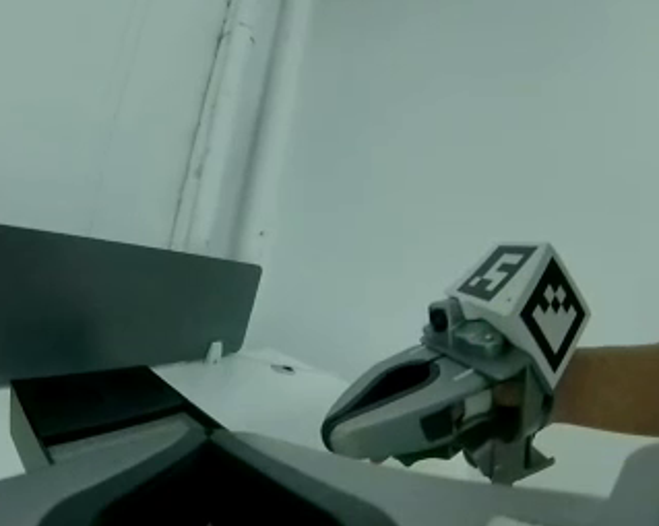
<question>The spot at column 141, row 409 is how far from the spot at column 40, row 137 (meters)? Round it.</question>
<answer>Straight line: 0.46 m.</answer>
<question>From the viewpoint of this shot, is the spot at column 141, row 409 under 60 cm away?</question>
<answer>yes</answer>
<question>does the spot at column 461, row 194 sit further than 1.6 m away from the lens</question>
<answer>no</answer>
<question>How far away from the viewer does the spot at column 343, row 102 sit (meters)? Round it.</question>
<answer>Roughly 0.93 m.</answer>
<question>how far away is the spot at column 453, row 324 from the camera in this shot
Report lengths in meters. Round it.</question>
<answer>Roughly 0.24 m from the viewpoint.</answer>
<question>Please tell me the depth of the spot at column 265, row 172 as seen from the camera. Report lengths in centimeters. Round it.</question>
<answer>Looks like 82 cm.</answer>
